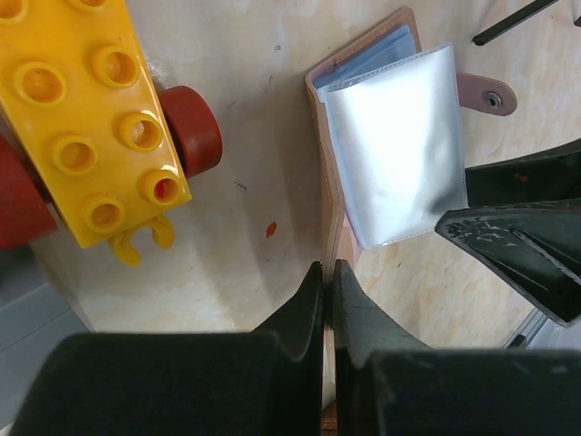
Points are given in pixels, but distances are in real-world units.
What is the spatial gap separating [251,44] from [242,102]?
2.1 cm

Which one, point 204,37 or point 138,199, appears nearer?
point 138,199

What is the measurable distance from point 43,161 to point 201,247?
0.074 meters

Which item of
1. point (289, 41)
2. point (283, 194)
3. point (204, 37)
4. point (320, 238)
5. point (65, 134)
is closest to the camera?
point (65, 134)

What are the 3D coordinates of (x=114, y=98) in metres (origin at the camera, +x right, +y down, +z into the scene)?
(-0.042, -0.029, 0.099)

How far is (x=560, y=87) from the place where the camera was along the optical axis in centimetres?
35.1

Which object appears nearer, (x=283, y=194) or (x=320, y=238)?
(x=283, y=194)

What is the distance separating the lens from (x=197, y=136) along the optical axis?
117mm

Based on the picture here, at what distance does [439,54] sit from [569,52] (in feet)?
0.920

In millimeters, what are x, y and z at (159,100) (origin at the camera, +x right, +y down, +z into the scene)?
(-36, -33, 114)

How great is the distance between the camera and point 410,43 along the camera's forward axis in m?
0.191

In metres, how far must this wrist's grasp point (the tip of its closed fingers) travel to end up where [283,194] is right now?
0.046

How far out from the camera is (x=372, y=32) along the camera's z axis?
18.0 centimetres

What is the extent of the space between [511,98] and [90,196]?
0.671 feet

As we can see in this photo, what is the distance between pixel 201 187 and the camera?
5.99 inches

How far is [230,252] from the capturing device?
0.170 meters

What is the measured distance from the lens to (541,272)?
183 mm

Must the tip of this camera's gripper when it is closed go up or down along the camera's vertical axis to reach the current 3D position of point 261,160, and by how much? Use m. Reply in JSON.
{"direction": "up", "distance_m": 0.043}

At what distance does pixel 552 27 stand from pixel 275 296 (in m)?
0.317

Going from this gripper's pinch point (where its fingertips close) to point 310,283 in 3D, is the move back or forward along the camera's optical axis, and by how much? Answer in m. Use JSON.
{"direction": "back", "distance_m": 0.031}

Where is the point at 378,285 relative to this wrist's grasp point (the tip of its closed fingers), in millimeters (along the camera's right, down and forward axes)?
(42, 25, 104)

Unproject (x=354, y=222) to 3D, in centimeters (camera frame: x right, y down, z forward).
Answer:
(3.2, 0.2, 19.2)

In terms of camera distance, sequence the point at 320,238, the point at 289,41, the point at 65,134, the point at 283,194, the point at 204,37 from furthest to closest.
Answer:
the point at 320,238 > the point at 283,194 > the point at 289,41 > the point at 204,37 > the point at 65,134

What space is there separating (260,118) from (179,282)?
7.2cm

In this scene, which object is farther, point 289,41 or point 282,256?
point 282,256

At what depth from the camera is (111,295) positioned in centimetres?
14.4

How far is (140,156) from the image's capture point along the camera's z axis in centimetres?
10.6
